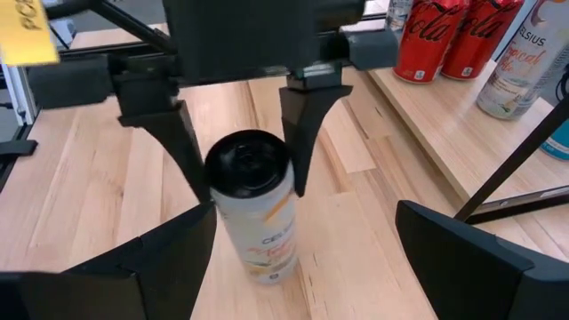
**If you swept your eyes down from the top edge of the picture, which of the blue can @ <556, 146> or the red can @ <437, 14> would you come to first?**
the red can

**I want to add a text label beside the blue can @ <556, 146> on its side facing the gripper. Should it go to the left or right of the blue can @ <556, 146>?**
left

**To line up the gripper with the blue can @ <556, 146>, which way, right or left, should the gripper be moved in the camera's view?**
right

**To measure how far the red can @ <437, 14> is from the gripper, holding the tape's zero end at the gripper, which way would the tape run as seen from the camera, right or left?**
right

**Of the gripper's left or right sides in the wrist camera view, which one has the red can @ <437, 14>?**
right

